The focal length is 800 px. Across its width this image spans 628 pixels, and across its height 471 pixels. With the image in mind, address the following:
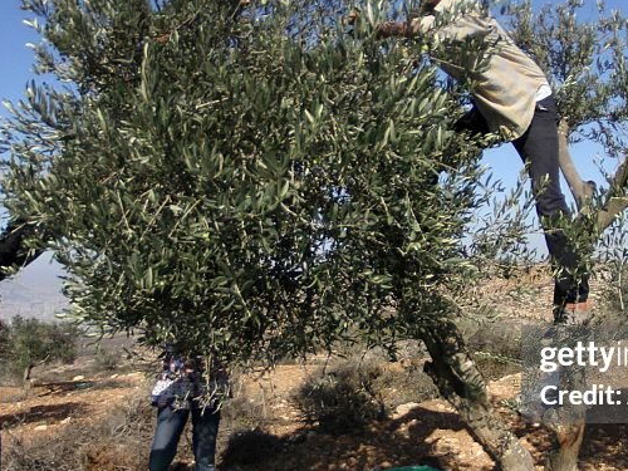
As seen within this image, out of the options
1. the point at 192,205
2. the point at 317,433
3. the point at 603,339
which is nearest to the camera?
the point at 192,205

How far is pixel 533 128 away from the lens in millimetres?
5936

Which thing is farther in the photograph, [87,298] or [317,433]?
[317,433]

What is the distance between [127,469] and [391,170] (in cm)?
706

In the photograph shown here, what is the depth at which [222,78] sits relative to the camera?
4.55 metres

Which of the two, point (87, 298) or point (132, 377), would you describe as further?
point (132, 377)

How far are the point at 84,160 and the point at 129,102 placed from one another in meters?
0.41

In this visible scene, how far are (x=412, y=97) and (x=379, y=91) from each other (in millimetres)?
204

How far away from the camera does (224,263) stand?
448 cm

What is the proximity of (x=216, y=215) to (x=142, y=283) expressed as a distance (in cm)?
53

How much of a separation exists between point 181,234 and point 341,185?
96 centimetres

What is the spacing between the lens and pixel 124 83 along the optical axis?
496 centimetres

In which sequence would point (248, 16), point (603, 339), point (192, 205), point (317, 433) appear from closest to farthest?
point (192, 205)
point (248, 16)
point (603, 339)
point (317, 433)

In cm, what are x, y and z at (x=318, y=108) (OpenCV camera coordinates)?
(3, -70, 445)

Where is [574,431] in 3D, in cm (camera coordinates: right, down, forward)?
(250, 188, 746)

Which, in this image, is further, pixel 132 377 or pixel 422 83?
pixel 132 377

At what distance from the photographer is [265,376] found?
616 centimetres

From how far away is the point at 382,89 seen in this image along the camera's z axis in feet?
15.5

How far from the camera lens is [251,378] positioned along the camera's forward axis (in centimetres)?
574

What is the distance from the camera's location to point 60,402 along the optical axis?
19.8m

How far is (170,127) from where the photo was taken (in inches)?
174

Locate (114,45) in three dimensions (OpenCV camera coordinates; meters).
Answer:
(-1.25, -1.20, 5.21)

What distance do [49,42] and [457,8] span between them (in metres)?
2.67
